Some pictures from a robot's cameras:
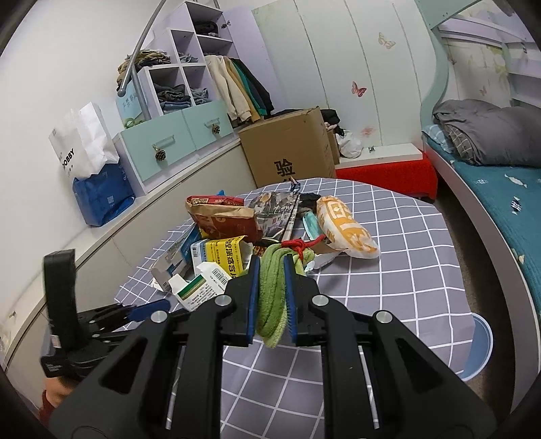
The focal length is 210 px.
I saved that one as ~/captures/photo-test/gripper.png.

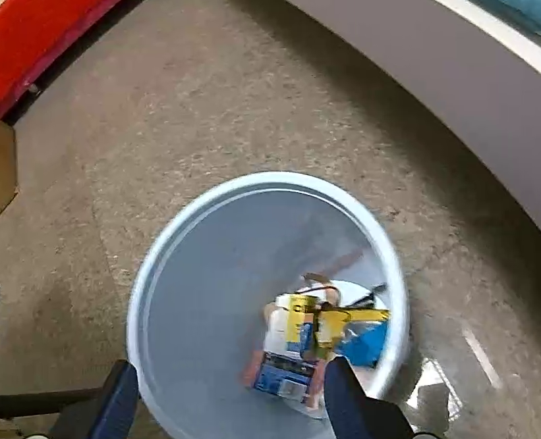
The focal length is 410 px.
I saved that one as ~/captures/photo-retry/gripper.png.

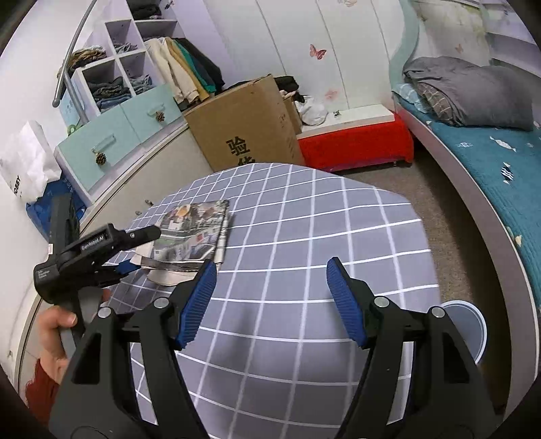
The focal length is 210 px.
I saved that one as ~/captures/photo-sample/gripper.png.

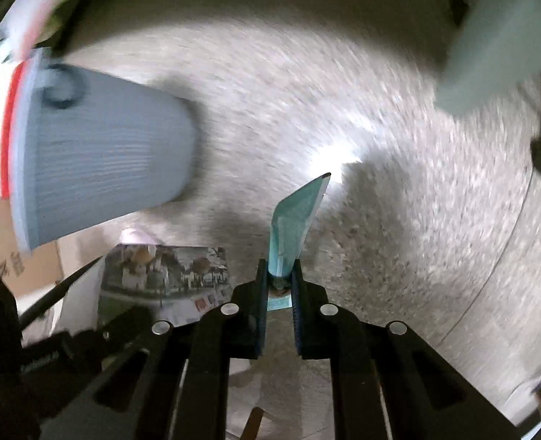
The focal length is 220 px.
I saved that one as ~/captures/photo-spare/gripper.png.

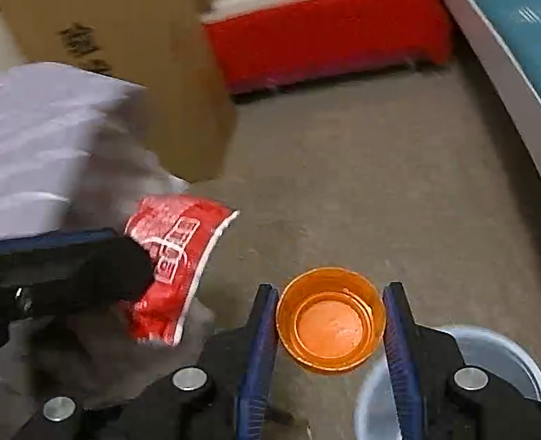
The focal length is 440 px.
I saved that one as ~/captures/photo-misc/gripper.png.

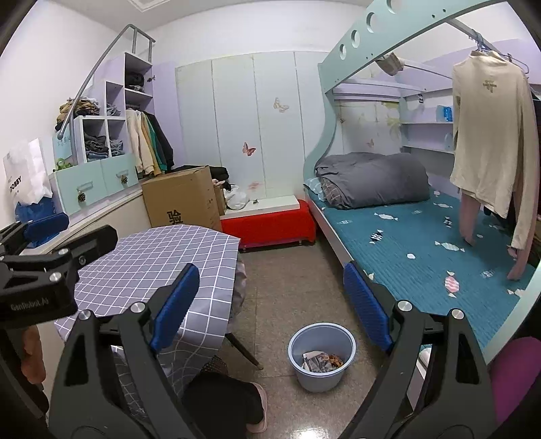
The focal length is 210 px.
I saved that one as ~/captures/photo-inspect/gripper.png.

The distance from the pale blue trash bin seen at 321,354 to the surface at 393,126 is 216 cm.
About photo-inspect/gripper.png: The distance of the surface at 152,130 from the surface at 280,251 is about 151 cm.
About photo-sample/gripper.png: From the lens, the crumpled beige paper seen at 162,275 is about 23 cm away.
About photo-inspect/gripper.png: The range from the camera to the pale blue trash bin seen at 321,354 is 69 cm.
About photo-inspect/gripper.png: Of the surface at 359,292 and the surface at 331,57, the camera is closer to the surface at 359,292.
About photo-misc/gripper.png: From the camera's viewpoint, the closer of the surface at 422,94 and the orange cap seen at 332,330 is the orange cap seen at 332,330.
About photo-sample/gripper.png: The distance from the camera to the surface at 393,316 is 6 cm.
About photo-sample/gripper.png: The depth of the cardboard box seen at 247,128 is 95 cm.
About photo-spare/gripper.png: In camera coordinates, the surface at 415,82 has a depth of 15 cm.
